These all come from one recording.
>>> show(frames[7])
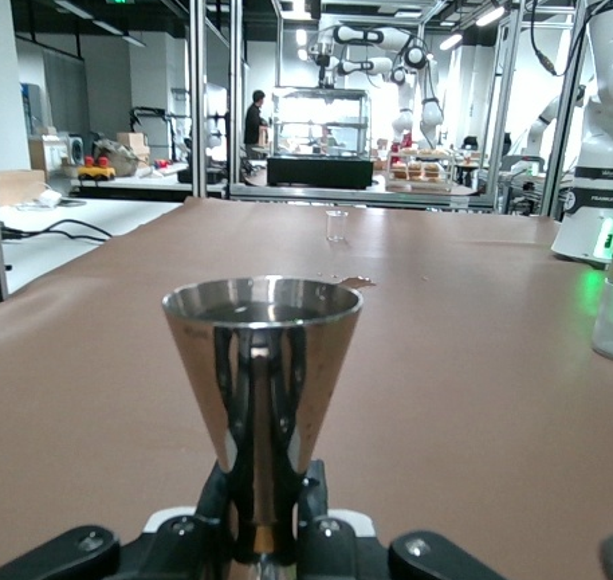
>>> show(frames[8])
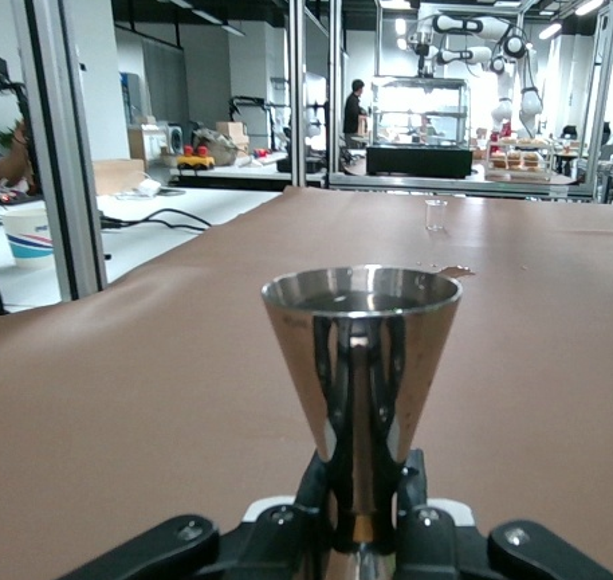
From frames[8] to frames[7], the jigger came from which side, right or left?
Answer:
right
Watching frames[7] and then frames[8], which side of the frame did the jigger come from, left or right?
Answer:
left
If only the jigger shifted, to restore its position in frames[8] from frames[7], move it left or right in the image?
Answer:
right
